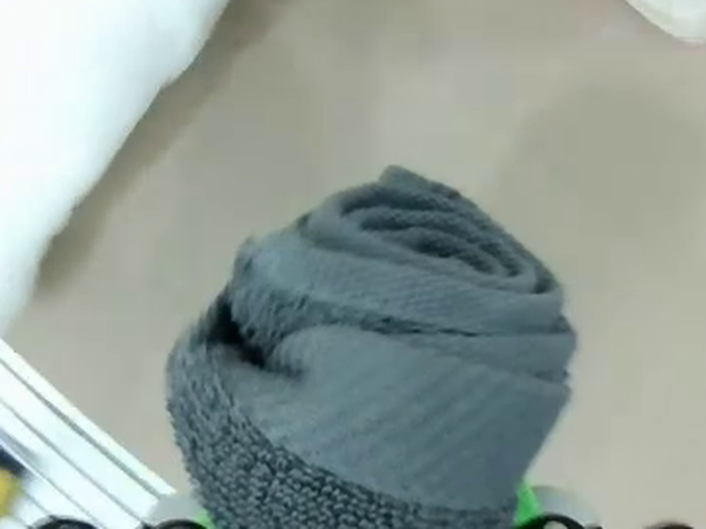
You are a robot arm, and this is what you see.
[request] How far does the dark grey towel roll at <375, 437> lie from the point of view of this shot in cm? Return JSON.
[reply] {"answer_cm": 9.8}
[request] How far does the point at <124, 238> lie from the point of view of this shot in cm? Return JSON.
[reply] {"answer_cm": 31.8}
[request] How far does the point at <367, 48> lie from the point of view of this shot in cm? Return JSON.
[reply] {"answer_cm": 28.8}
[request] How far does the point at <493, 249> lie from the point of view of this shot in cm? Return JSON.
[reply] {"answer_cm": 12.5}
[request] How far does the point at <161, 83> lie from the point of view of this shot in cm? Return JSON.
[reply] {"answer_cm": 27.0}
[request] How far does the point at <222, 116> lie from the point of view of this shot in cm? Return JSON.
[reply] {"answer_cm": 30.2}
